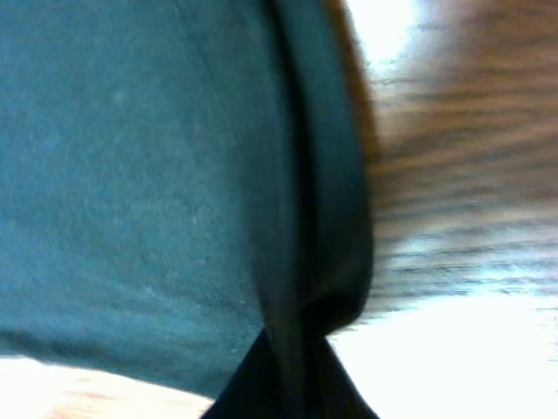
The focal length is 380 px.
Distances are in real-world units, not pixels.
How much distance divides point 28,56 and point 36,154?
27 millimetres

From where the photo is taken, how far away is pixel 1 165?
104 mm

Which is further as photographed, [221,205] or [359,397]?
[221,205]

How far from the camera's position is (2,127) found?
9.5 centimetres

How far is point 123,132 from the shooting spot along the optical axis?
0.081m

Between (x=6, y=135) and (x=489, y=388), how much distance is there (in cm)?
13.6

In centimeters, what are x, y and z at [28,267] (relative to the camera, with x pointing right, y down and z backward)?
(-8.7, 2.0, -13.3)

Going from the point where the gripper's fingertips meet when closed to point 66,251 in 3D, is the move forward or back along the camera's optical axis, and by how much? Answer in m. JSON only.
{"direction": "forward", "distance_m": 0.022}

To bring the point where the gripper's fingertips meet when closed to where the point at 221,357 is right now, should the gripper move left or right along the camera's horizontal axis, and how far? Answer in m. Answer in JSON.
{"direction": "left", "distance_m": 0.020}

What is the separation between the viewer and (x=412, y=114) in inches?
2.30

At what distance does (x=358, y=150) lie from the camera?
0.210 feet

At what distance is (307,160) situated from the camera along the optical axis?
6.8 centimetres

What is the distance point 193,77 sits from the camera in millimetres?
67

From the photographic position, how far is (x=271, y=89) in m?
0.063

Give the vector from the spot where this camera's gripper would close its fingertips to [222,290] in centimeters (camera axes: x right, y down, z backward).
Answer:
(-1.7, -1.4, -0.3)

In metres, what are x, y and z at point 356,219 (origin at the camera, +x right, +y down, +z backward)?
(0.015, 0.002, -0.072)

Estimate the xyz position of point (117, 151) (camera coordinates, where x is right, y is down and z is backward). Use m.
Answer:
(-0.036, -0.013, -0.085)

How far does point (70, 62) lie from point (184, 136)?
0.027 metres

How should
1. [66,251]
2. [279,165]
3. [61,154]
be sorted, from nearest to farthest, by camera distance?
1. [279,165]
2. [61,154]
3. [66,251]

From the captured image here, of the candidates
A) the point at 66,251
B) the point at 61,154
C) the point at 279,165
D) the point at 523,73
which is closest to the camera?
the point at 523,73

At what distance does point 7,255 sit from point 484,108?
15.1cm

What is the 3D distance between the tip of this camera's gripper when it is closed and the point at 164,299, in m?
0.040

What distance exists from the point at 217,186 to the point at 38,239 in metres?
0.075

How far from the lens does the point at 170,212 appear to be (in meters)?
0.090

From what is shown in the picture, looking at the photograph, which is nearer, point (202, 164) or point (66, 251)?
point (202, 164)

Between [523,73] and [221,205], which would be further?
[221,205]

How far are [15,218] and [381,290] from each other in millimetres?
110
